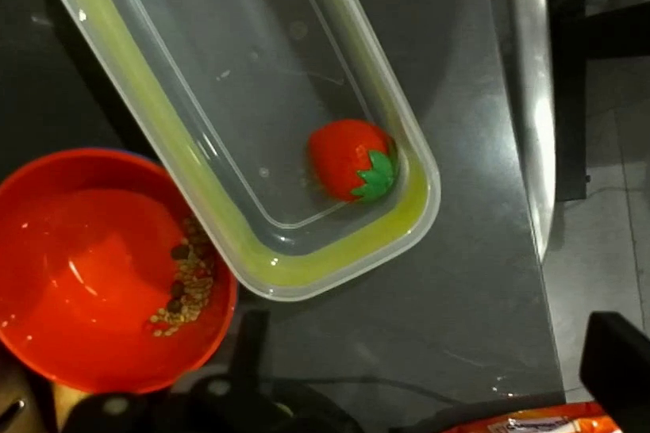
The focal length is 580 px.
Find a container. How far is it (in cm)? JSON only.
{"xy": [243, 64], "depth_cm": 32.9}
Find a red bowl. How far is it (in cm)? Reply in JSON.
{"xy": [77, 235], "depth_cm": 36.0}
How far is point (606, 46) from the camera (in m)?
0.876
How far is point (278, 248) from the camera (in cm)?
35.3
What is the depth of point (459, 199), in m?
0.350
